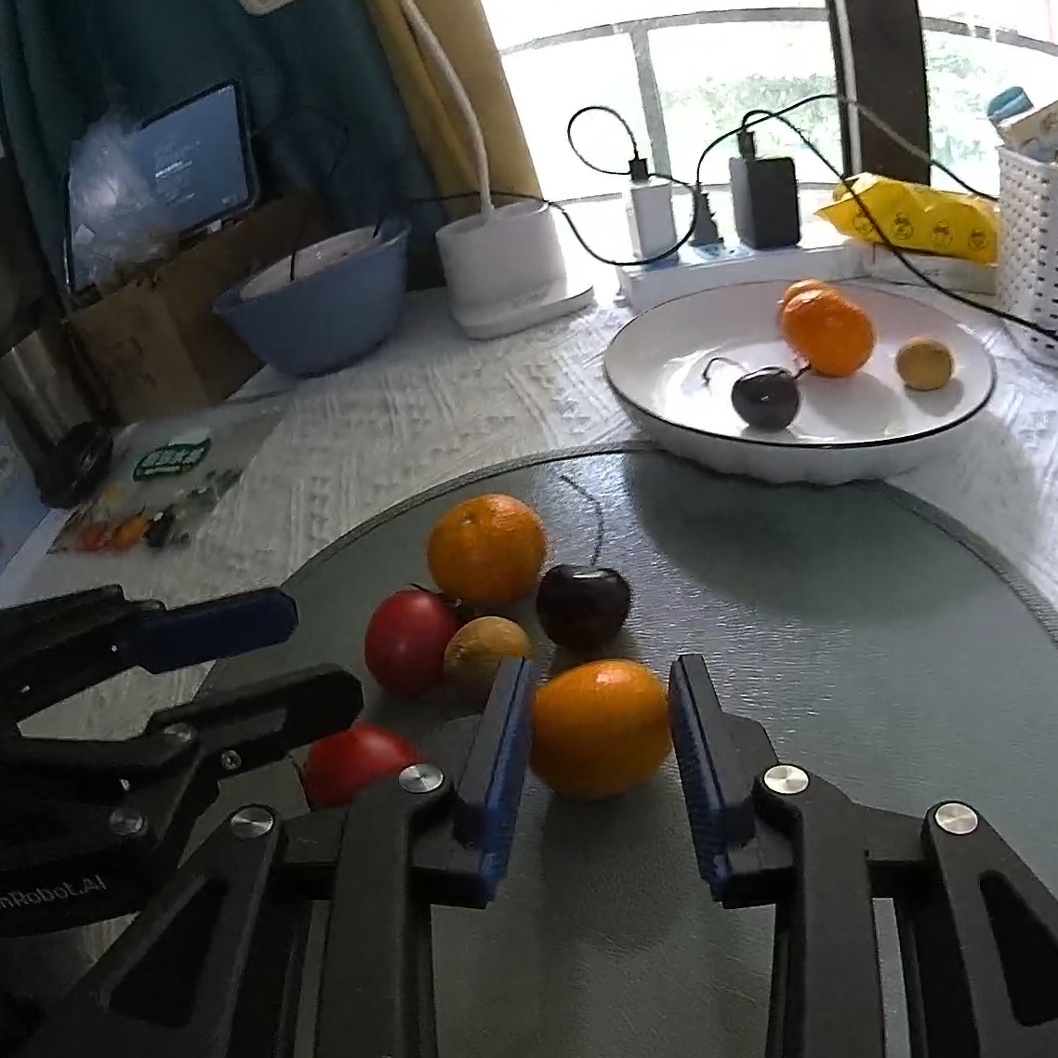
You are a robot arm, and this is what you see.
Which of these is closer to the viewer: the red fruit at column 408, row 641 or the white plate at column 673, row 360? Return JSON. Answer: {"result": "red fruit"}
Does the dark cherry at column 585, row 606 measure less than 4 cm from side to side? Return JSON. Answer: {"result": true}
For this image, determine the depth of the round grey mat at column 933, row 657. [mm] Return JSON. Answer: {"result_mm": 141}
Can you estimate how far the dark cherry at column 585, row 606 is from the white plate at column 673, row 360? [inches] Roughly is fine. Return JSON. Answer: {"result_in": 6}
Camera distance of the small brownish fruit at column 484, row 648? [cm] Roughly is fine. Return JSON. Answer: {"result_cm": 15}
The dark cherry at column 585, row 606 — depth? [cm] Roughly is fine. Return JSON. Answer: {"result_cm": 16}
